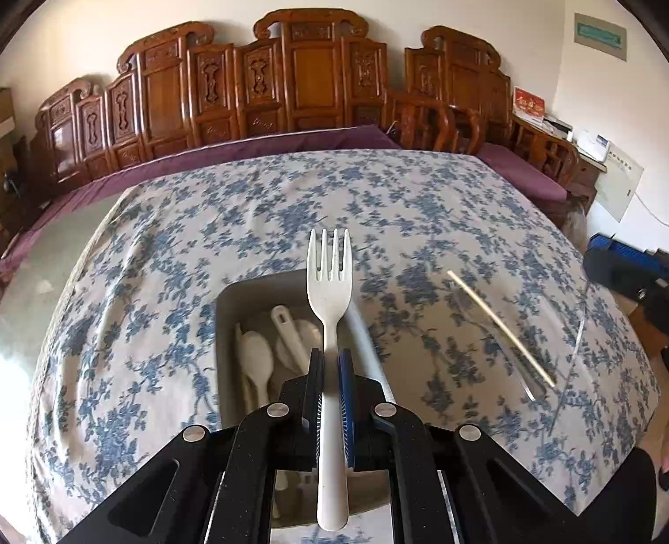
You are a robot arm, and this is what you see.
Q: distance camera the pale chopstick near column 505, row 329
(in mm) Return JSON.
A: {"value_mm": 257}
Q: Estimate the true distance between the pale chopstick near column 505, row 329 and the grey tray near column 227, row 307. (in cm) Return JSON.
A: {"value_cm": 29.5}
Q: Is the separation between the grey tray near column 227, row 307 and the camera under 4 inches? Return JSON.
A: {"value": false}
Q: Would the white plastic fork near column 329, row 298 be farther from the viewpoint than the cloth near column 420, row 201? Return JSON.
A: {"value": false}
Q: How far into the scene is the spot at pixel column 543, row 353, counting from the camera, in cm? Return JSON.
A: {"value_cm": 24.7}
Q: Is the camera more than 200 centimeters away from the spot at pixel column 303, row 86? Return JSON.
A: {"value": false}
